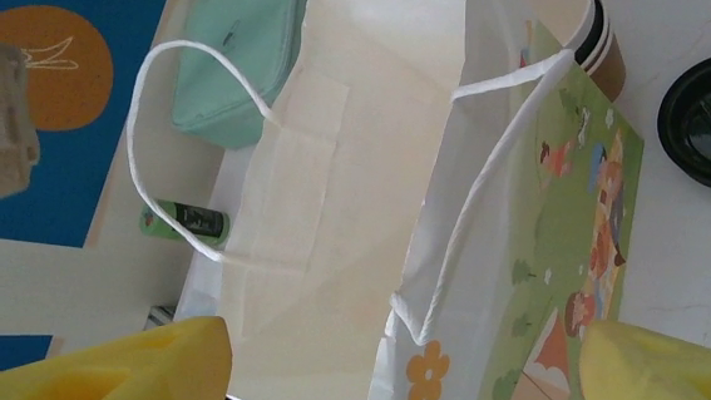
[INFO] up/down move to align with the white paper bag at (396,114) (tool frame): down 0.03 metres
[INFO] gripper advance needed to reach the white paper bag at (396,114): 0.21 metres
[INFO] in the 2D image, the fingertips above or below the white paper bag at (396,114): below
